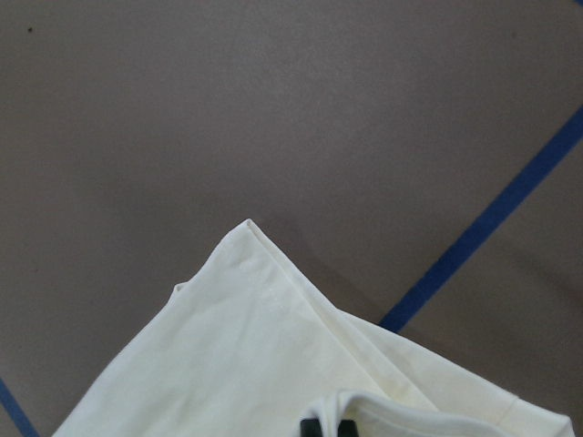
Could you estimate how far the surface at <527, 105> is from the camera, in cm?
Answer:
~20.9 centimetres
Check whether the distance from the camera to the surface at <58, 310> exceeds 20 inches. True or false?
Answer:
false
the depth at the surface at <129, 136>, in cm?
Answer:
~27.4 centimetres
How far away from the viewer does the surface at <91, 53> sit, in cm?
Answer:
~29.2 centimetres
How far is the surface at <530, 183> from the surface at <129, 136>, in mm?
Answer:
~235 millimetres
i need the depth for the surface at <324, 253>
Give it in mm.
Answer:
~229 millimetres
